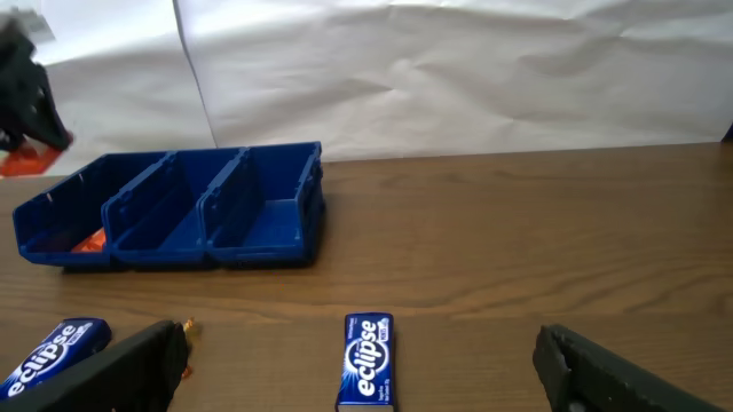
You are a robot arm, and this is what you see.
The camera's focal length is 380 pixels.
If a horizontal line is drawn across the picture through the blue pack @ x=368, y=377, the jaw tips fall above it.
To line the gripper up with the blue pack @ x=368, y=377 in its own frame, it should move 0.001 m right and 0.137 m down.
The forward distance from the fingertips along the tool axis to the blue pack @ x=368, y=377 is 0.089 m.
